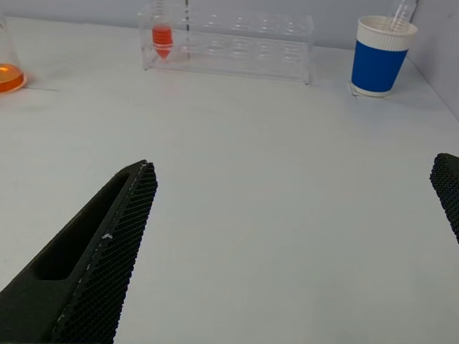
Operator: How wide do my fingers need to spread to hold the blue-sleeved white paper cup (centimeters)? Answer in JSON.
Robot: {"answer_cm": 6.2}
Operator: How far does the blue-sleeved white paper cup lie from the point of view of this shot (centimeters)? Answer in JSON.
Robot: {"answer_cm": 45.6}
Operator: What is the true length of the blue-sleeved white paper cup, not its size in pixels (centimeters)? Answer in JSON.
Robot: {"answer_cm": 11.0}
